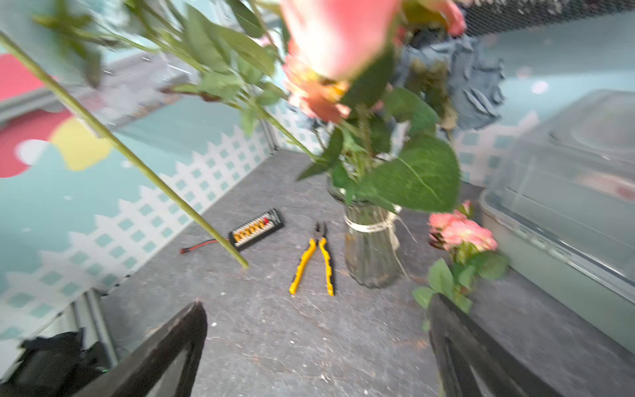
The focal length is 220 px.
which one closer to camera, the spot at pixel (470, 265) or the spot at pixel (96, 309)?
It's the spot at pixel (470, 265).
Give me the depth of the spot at pixel (54, 138).
Approximately 20.4in.
Of the two, the spot at pixel (290, 236) and the spot at pixel (248, 331), which one is farther back?
The spot at pixel (290, 236) is the farther one.
How far apart, point to point, are the spot at pixel (96, 309) and the spot at pixel (251, 290)?
I'd say 16.6in.
Where along the depth axis is the spot at pixel (561, 104), counting from the camera?
I'd estimate 15.7in.
At what distance from the camera does the spot at pixel (251, 290) appear?
Around 19.1in.
Can you measure the spot at pixel (561, 104) to the spot at pixel (248, 331)?
That's roughly 27.3in.
